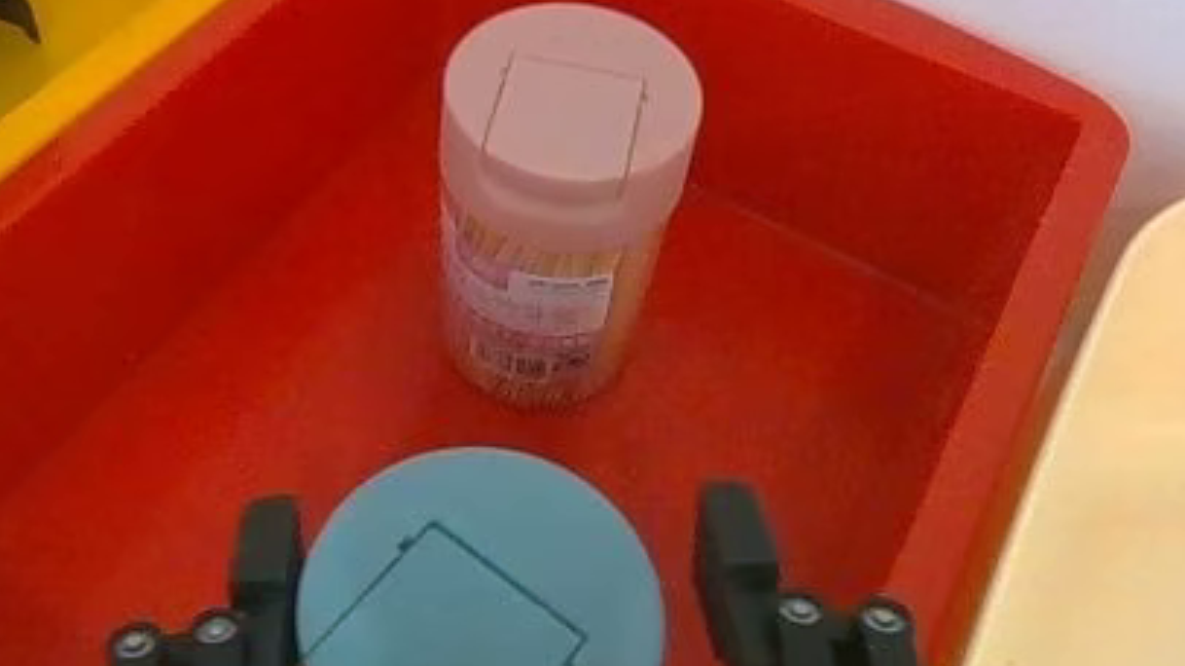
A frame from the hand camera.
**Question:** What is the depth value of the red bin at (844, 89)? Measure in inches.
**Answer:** Depth: 10.4 inches.

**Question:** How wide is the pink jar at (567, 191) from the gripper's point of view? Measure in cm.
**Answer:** 4.7 centimetres, roughly.

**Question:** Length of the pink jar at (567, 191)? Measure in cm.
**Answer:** It measures roughly 8.7 centimetres.

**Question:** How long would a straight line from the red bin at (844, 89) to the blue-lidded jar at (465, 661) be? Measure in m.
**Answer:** Roughly 0.171 metres in a straight line.

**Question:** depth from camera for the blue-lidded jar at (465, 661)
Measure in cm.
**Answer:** I'd estimate 15.3 centimetres.

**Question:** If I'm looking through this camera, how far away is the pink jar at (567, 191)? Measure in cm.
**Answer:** 20.6 centimetres.

